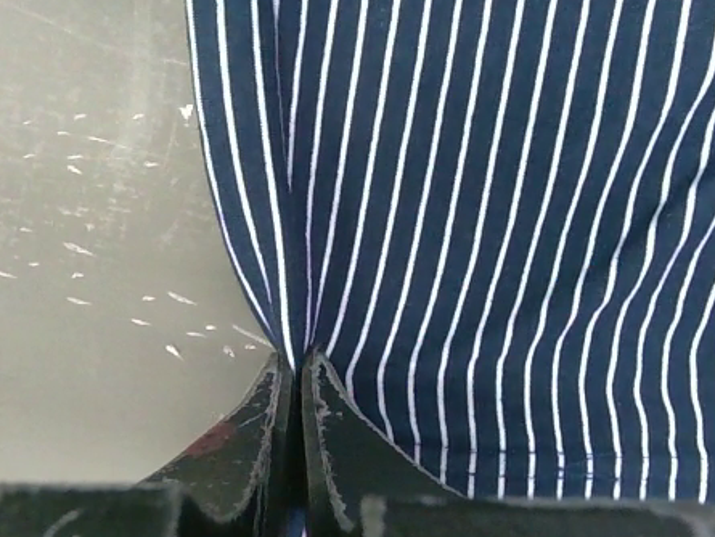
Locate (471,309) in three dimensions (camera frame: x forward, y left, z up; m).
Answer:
(0.148, -0.026, -0.010)

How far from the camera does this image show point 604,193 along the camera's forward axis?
0.467ft

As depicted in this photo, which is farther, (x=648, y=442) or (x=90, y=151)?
(x=648, y=442)

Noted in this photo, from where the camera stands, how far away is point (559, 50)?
0.135m

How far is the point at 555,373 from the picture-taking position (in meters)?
0.153

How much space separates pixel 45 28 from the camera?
130mm

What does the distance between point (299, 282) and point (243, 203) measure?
0.071 ft

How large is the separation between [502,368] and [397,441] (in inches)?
1.21

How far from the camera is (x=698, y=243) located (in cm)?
14.6

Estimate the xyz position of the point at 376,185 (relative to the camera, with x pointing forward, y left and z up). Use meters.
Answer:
(0.141, -0.004, 0.018)

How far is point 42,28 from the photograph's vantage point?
0.425ft

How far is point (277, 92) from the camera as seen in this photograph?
134 mm

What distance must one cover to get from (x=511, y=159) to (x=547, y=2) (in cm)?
3.2

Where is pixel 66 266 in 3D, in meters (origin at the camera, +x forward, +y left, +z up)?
(0.143, 0.068, 0.001)

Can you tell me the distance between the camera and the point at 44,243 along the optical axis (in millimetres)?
142

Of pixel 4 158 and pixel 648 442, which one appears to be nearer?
pixel 4 158

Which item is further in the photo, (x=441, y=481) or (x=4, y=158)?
(x=441, y=481)

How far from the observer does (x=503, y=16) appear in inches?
5.24

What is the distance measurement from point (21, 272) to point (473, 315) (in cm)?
10.7

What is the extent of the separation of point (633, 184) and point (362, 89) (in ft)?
0.206

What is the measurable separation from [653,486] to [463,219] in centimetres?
8.4
